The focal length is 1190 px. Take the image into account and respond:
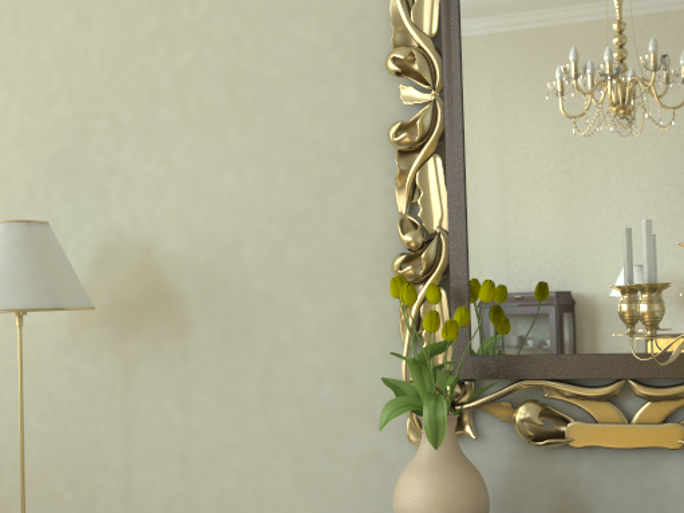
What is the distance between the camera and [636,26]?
2670mm

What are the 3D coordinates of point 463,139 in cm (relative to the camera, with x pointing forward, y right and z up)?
(283, 29, 28)

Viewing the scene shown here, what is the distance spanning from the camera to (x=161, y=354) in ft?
10.5

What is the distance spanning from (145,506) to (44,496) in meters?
0.34

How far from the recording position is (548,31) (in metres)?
2.75

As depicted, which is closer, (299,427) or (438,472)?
(438,472)

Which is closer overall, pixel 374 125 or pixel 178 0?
pixel 374 125

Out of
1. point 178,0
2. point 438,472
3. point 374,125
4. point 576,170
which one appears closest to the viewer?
point 438,472

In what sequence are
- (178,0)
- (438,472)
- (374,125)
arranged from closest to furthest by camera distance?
(438,472) < (374,125) < (178,0)

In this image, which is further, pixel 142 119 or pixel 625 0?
pixel 142 119

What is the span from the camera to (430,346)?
2.61m

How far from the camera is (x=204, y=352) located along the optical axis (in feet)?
10.4

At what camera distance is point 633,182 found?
8.74ft

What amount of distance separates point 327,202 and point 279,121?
257 millimetres

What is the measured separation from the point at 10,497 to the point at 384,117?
5.08 feet

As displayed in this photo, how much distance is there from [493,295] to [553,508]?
1.90 feet

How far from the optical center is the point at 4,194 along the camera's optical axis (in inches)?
136

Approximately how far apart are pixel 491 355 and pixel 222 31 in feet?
3.72

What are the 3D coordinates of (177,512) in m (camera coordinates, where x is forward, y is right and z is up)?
(3.18, -0.44, -0.69)

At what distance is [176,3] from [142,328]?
89 centimetres

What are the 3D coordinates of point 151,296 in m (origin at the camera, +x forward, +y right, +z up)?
(3.23, -0.52, -0.11)

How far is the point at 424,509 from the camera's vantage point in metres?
2.50

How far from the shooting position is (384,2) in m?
2.98
